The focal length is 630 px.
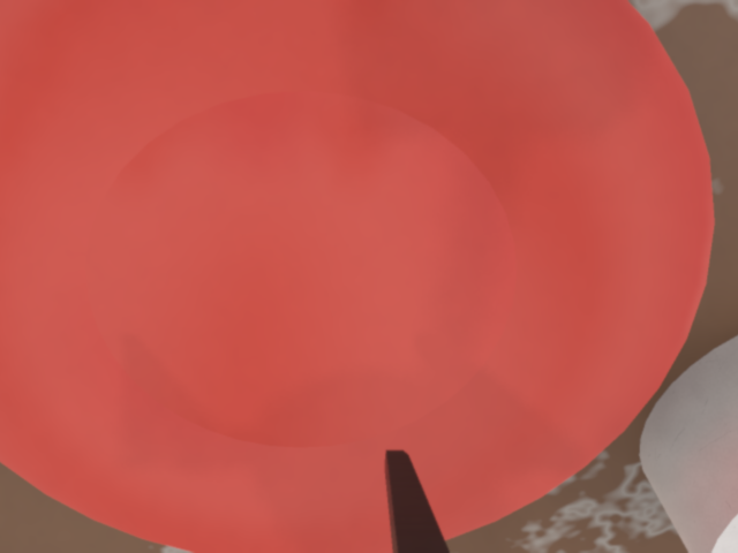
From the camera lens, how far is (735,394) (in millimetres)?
206

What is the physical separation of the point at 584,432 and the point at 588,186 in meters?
0.089

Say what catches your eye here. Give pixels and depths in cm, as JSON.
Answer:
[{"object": "plate", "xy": [292, 251], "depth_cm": 18.0}]

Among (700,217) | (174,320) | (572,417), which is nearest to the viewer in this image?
(700,217)

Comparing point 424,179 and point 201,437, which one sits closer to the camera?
point 424,179

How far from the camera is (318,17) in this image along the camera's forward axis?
140 mm

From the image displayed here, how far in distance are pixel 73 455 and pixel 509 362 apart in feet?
0.486

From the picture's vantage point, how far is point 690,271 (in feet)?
0.584

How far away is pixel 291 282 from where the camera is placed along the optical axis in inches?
7.32

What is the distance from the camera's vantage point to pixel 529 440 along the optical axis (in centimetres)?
21.8

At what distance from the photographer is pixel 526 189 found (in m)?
0.173

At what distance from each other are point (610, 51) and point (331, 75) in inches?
2.50

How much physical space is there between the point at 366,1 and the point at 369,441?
14.9 cm

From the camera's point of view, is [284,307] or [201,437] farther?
[201,437]

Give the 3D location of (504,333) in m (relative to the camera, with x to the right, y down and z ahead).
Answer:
(0.043, 0.018, 0.203)

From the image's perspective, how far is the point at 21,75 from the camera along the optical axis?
0.449ft

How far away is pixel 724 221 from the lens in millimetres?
192

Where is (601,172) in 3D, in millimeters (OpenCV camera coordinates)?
(59, -27, 165)
